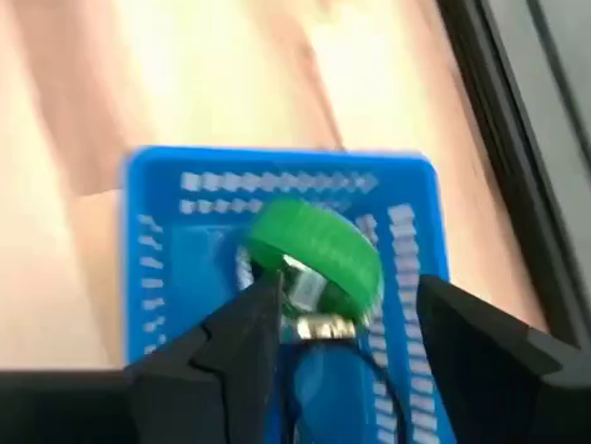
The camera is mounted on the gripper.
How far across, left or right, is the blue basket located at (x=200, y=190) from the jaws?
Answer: Left: 5.1 centimeters.
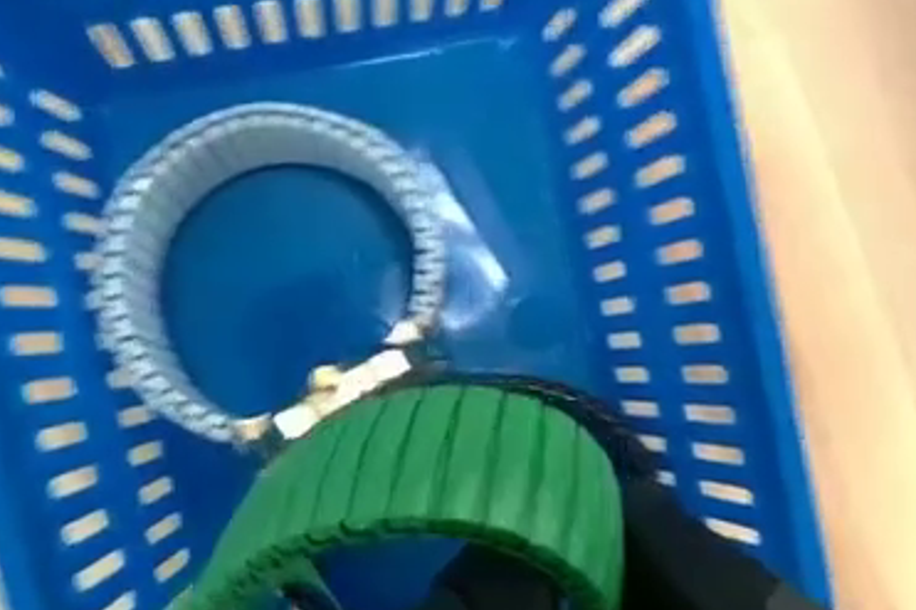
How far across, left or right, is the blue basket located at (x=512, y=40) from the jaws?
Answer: Left: 1.0 centimeters.
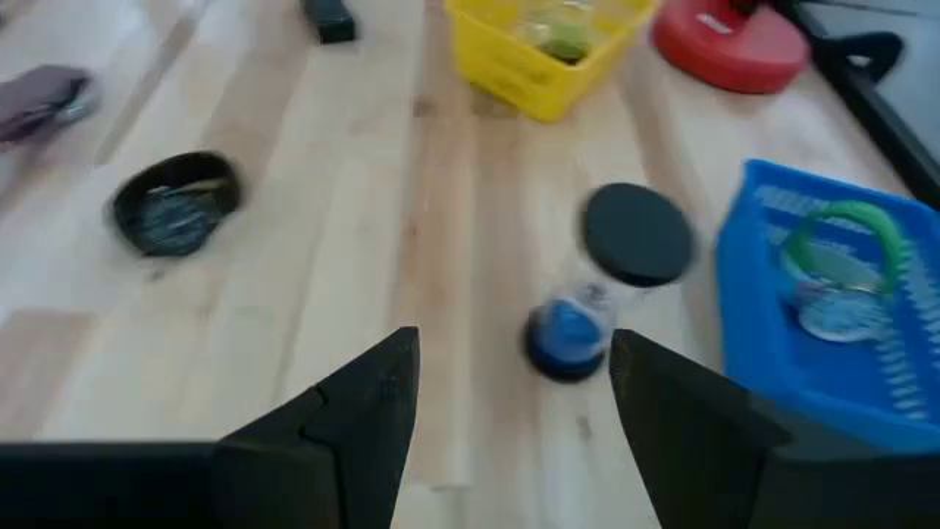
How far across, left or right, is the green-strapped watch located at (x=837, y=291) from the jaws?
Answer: Right: 19.1 centimeters.
